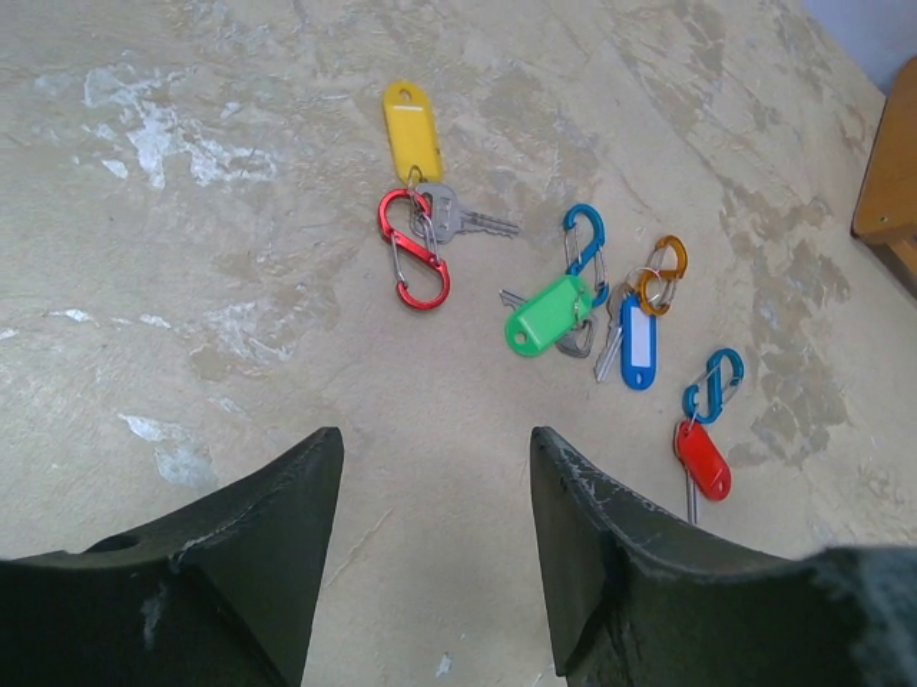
<question>In a 180-degree rotated copy of this photo, is the gripper to the left of the blue-tagged key at (638,344)?</question>
<answer>no</answer>
<question>If the gripper moved sideways into the green-tagged key at (545,315), which side of the gripper, left or right, would trail behind the contact, as the camera sees it?</question>
<answer>left</answer>
<question>Which side of the red clip at (413,251) is the inner side, facing the red-tagged key at (702,458), in the image, right or left?</question>
<answer>right</answer>
<question>Viewed upside down, would the red-tagged key at (702,458) look higher in the photo than the red clip at (413,251)?</question>
<answer>yes</answer>
<question>If the photo is trimmed a little at a time from the bottom, which of the red-tagged key at (702,458) or the blue-tagged key at (638,344) gets cut off first?</question>
<answer>the red-tagged key</answer>
<question>Suppose a gust pushed the blue clip at (585,241) leftward in the camera's view. Would that bring it nearer to the red clip at (413,251) side to side?</question>
<answer>yes</answer>
